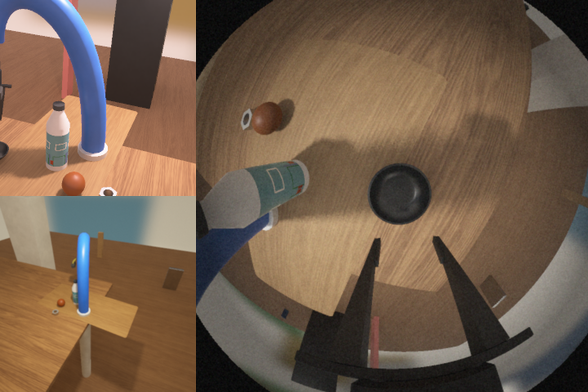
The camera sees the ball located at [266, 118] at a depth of 0.137 m.
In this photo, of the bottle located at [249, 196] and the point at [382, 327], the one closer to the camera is the bottle located at [249, 196].
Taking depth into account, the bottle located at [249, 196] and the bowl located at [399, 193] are 0.195 m apart.
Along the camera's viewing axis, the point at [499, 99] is 0.175 m out.
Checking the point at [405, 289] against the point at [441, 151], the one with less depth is the point at [441, 151].
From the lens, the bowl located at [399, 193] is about 0.219 m away.
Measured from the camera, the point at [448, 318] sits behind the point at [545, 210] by 0.538 m.
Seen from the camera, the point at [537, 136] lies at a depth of 0.963 m.
